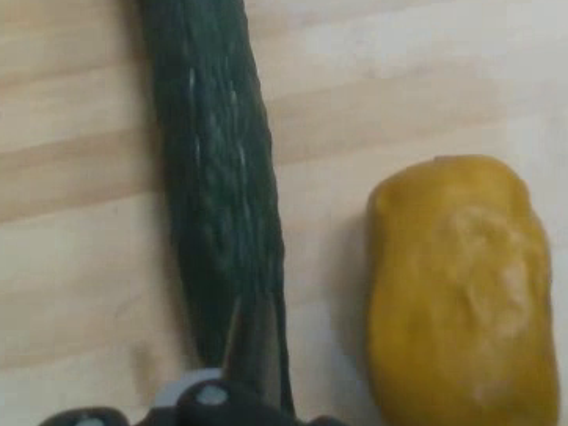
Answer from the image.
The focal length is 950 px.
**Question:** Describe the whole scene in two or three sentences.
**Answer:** A long dark green cucumber lies on a light wooden surface, with a lumpy mustard-yellow object that looks like a potato to its right. Dark gripper parts show at the bottom edge, overlapping the lower end of the cucumber.

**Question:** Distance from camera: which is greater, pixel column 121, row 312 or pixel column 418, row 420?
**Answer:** Pixel column 121, row 312.

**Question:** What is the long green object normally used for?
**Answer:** Eating, such as in salads

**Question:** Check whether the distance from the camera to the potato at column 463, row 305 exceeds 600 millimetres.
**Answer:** No.

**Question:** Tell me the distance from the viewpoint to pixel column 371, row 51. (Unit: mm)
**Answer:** 332 millimetres.

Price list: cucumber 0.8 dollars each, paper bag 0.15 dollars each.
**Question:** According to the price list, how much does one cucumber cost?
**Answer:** 0.8 dollars

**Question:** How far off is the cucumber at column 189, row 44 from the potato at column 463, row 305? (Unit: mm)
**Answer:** 117 millimetres.

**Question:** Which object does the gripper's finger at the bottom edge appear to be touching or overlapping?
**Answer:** The cucumber

